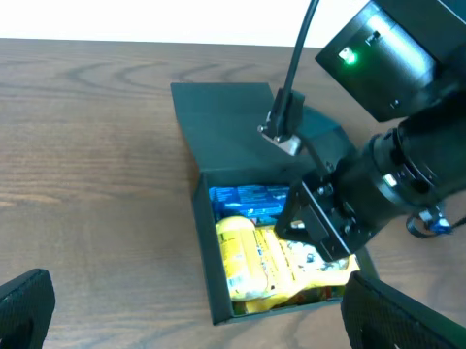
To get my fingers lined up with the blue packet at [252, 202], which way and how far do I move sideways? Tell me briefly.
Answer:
8.1 cm to the right, roughly.
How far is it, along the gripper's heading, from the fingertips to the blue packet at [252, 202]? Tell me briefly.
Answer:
31.2 cm ahead.
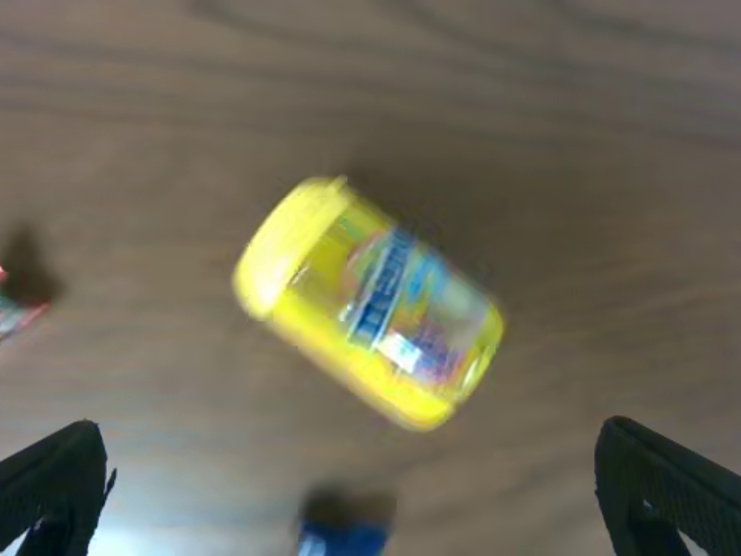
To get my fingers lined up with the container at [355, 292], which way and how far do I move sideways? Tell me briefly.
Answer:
0.4 cm to the right, roughly.
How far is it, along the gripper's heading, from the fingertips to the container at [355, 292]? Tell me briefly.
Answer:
8.2 cm ahead.
